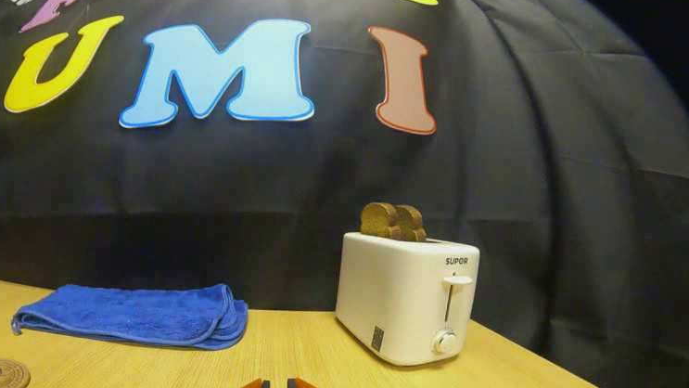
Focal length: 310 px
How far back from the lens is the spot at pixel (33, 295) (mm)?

I'd estimate 291 millimetres.

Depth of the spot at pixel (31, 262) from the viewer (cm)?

The depth is 32.1 centimetres.

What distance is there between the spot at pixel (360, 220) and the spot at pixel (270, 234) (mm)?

About 161 millimetres, straight-line.

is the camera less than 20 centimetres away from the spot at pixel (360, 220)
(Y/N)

N.

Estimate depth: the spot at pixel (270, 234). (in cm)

The depth is 47.1 centimetres.

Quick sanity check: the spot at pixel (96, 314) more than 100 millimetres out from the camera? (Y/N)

Y.

